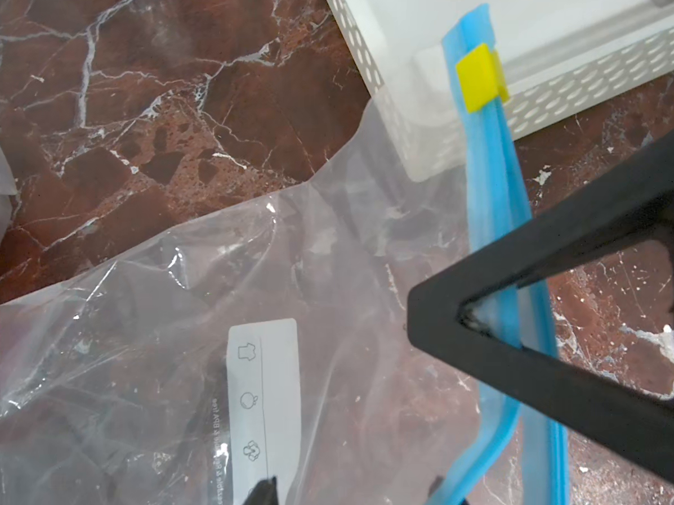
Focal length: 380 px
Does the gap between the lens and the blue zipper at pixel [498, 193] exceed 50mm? yes
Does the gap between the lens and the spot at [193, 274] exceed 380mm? no
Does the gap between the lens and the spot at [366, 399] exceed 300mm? no
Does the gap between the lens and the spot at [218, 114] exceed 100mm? yes
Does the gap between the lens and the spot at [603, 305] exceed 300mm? no
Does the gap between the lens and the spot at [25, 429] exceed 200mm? yes
